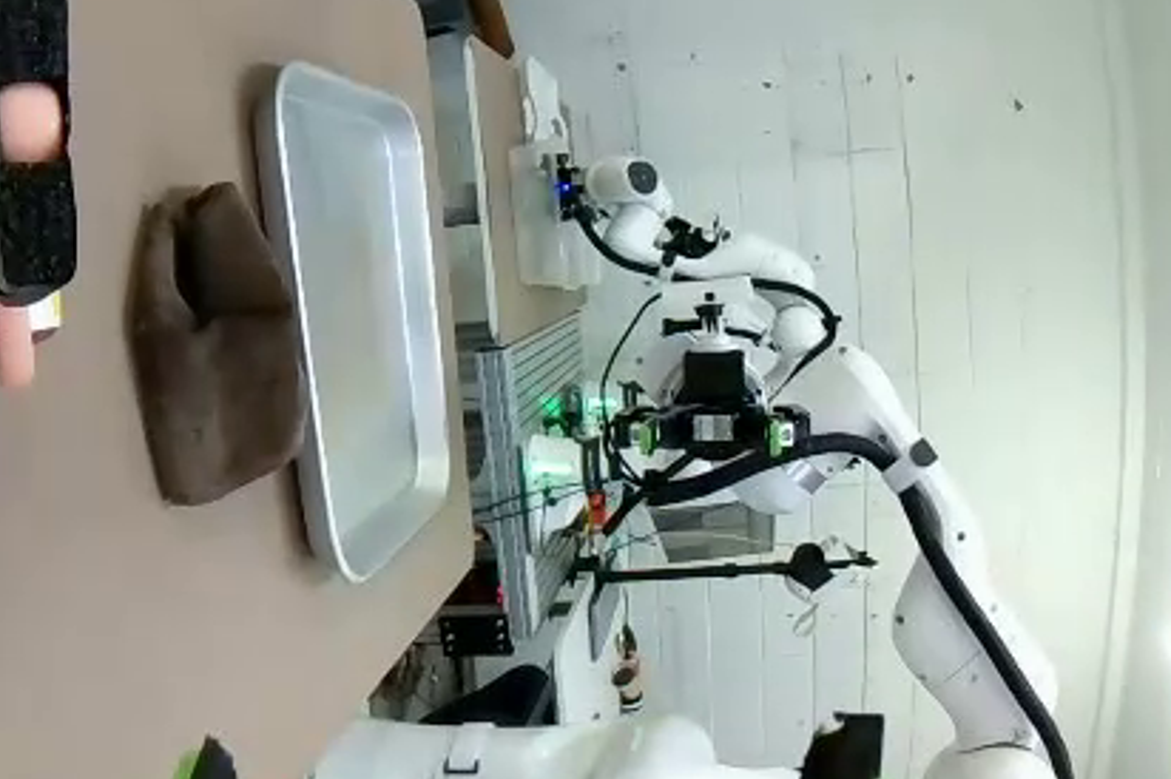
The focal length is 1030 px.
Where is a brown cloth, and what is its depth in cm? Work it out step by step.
Pixel: (217, 351)
Opposite edges: (190, 195), (239, 487)
Span in the image = sqrt((239 - 190)**2 + (487 - 195)**2) = 296 px
Real span ~ 15.9 cm
Depth = focal length * real span / span in the image = 1030 * 15.9 / 296 = 55.3 cm
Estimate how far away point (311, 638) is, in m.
0.696
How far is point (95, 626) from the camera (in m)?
0.463
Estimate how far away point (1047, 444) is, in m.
3.355
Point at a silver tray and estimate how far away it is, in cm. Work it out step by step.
Pixel: (342, 180)
Opposite edges: (333, 74), (379, 569)
Span in the image = sqrt((379 - 333)**2 + (569 - 74)**2) = 497 px
Real span ~ 36.6 cm
Depth = focal length * real span / span in the image = 1030 * 36.6 / 497 = 75.9 cm
